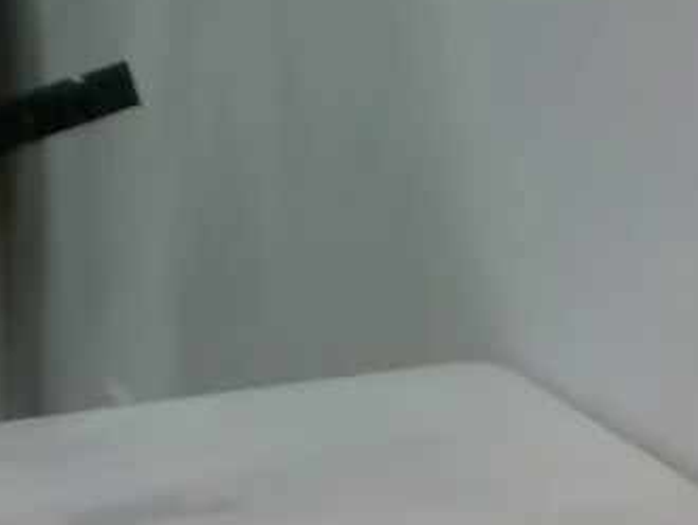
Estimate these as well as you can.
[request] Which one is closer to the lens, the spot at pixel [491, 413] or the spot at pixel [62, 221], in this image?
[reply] The spot at pixel [491, 413] is closer.
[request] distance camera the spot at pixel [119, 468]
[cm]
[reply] I'd say 67.5 centimetres.
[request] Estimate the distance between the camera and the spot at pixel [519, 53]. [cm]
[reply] The spot at pixel [519, 53] sits about 79.1 centimetres away.
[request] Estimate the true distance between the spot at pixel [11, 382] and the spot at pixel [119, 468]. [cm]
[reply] ~142.7 centimetres
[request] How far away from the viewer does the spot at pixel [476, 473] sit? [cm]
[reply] Depth: 70.2 centimetres.
